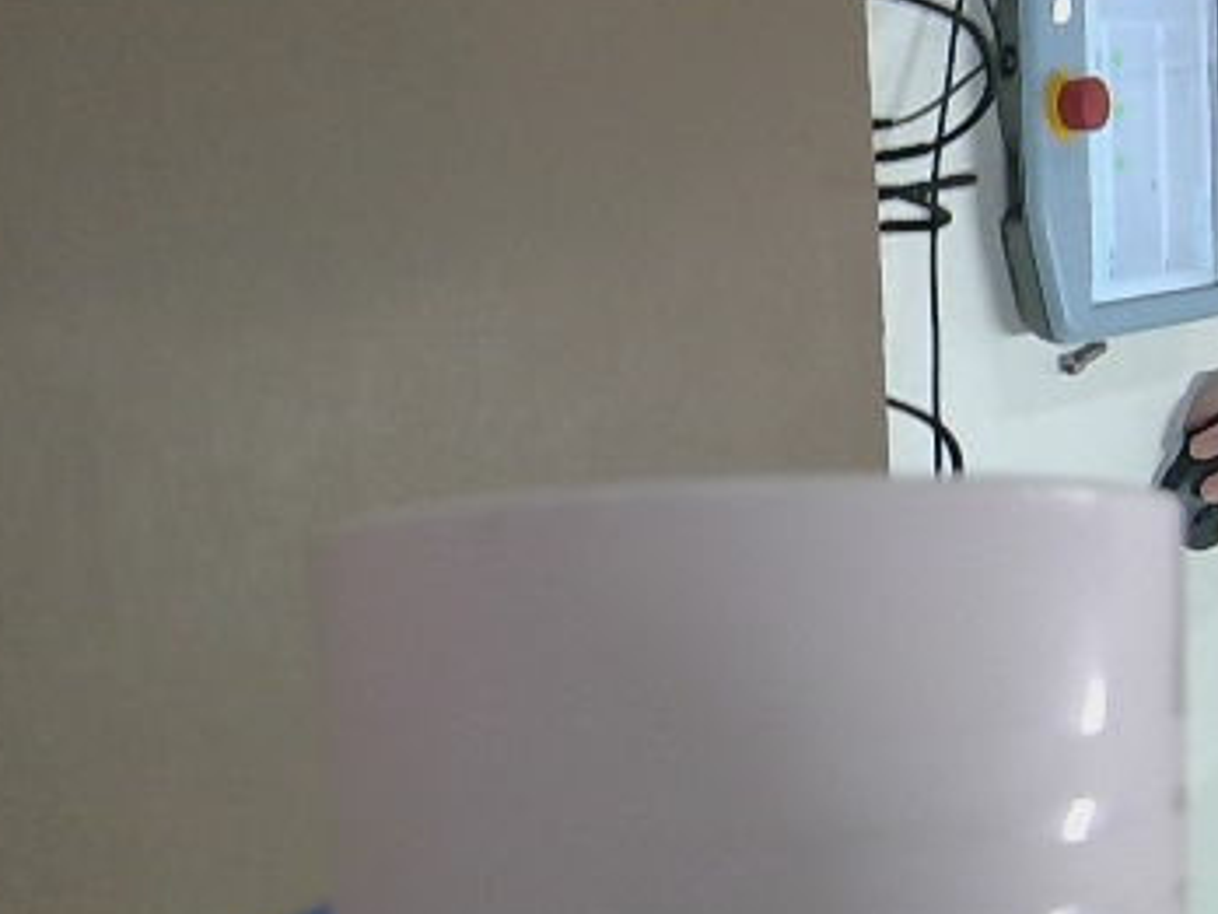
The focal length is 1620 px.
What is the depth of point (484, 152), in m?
0.47
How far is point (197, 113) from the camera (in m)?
0.41
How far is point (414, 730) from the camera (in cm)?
10.3
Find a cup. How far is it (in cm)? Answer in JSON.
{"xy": [764, 852], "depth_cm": 9.5}
